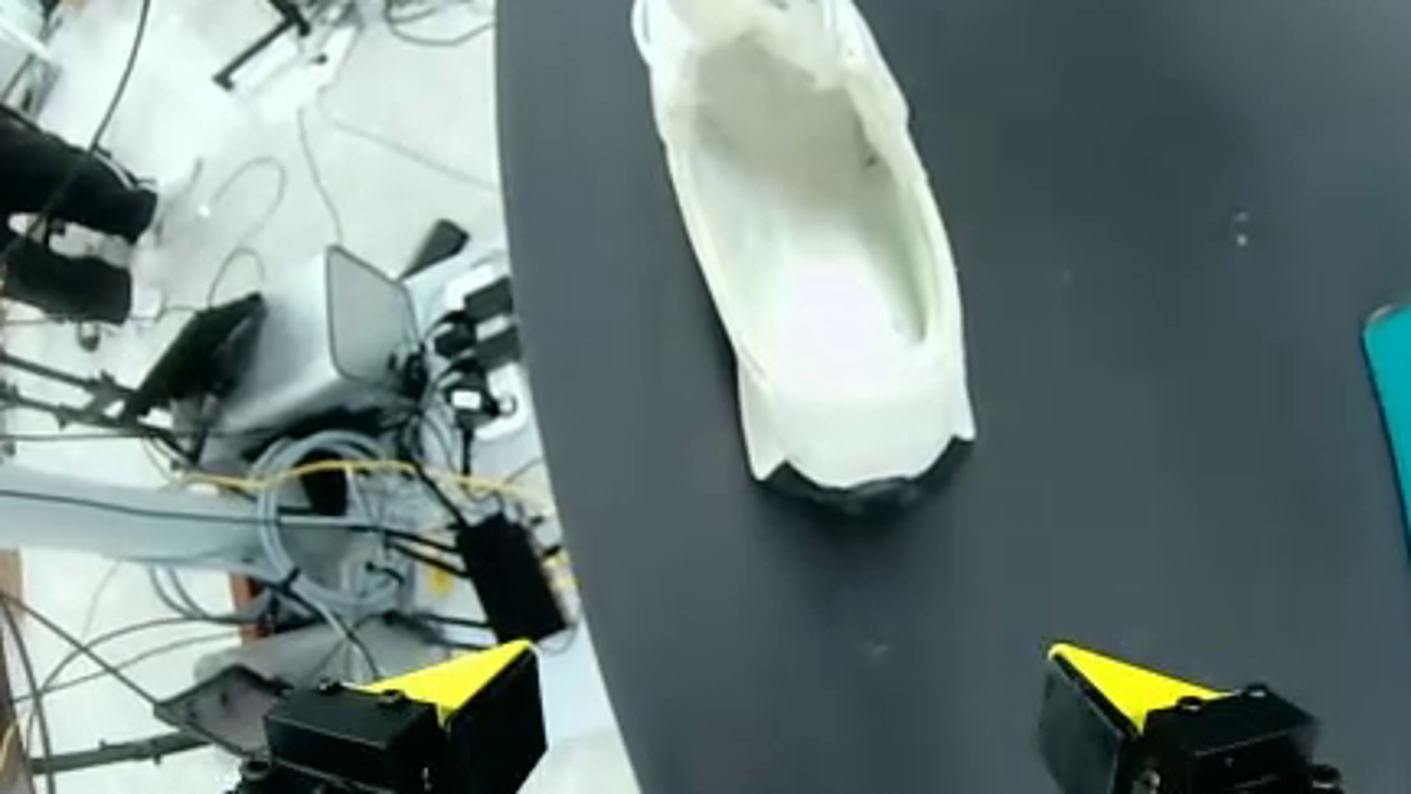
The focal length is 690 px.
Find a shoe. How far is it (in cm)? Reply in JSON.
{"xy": [824, 403], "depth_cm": 18.8}
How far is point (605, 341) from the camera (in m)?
0.306
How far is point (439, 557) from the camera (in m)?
0.944
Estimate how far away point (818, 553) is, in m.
0.282
